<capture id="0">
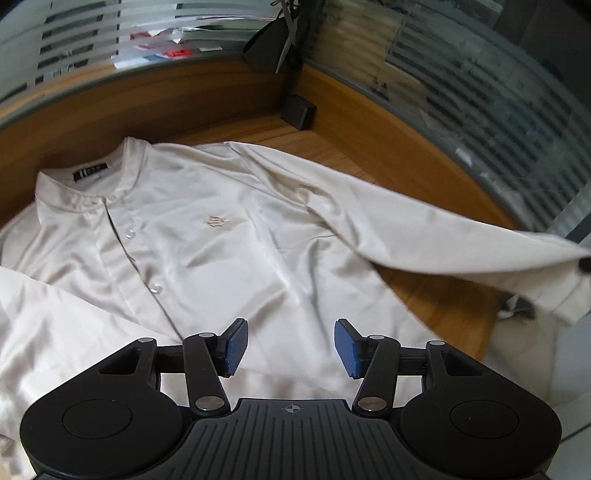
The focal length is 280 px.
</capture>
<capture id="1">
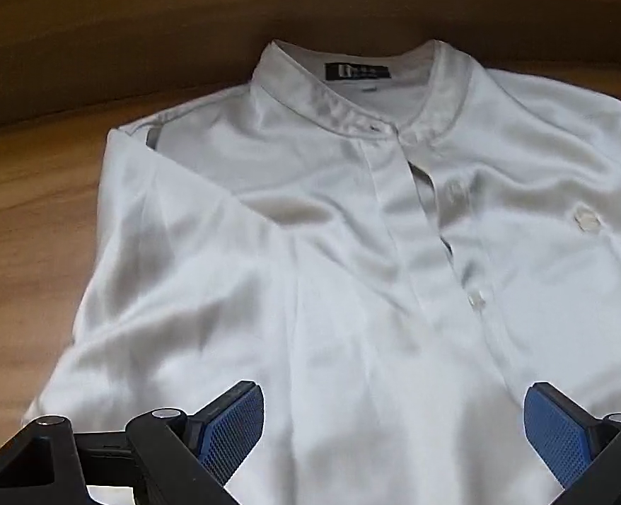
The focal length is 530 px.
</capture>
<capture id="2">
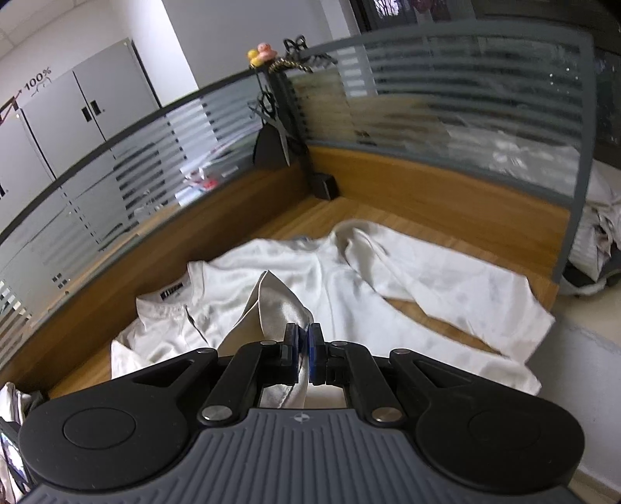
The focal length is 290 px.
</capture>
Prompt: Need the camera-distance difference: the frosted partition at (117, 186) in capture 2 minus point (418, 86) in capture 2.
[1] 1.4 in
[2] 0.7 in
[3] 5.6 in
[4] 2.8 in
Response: [3]

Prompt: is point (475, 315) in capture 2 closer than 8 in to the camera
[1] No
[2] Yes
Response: [1]

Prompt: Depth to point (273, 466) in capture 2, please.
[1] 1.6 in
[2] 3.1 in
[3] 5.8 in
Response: [1]

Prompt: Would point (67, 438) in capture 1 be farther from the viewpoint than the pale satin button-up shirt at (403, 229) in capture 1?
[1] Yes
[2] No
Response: [2]

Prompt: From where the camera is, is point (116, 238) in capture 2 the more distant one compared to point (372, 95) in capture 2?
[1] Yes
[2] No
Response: [1]

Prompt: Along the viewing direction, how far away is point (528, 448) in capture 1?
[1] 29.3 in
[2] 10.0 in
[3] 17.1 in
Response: [2]

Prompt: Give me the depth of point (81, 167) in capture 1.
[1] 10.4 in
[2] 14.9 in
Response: [2]

